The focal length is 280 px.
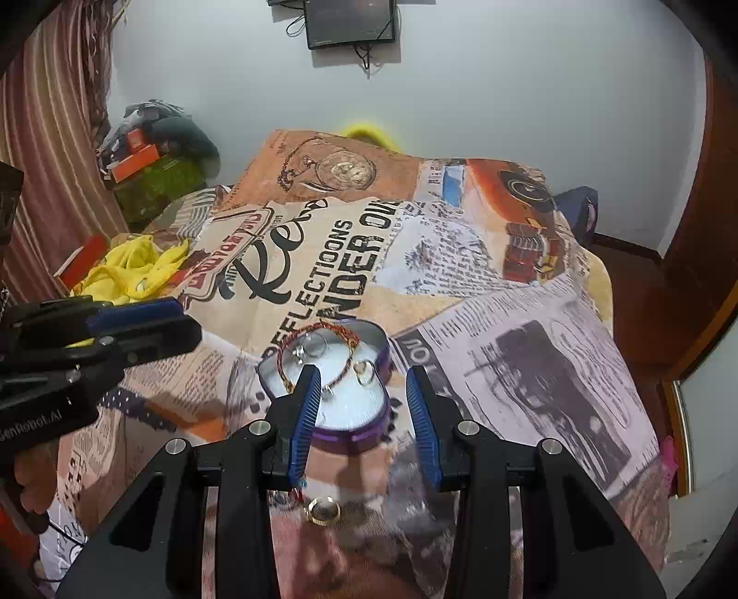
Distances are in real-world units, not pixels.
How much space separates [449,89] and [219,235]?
1182 millimetres

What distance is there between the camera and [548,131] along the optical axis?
0.961 metres

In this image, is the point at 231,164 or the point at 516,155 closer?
the point at 516,155

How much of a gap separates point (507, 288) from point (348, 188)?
37.9 cm

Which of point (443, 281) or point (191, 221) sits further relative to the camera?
point (191, 221)

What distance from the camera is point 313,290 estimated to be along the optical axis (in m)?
0.305

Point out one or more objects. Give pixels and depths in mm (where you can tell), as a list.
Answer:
- monitor (350, 20)
- red braided bracelet (318, 328)
- purple heart-shaped tin (341, 436): 156 mm
- gold ring (322, 511)

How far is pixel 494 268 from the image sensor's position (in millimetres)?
328

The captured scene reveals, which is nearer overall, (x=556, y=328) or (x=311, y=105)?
(x=556, y=328)

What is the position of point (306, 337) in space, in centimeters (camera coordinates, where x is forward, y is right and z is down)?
(22.0, -4.2, 2.6)

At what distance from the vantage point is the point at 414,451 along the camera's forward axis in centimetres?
16.6

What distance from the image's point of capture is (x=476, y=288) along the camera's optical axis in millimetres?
293

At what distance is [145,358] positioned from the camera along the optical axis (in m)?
0.096

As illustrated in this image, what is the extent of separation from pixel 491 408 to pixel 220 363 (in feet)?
0.734

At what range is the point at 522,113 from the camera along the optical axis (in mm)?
946

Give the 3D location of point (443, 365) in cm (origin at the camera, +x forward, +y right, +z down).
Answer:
(22.0, 6.7, 4.9)

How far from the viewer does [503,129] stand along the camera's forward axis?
103.6 centimetres

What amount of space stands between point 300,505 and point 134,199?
1756mm
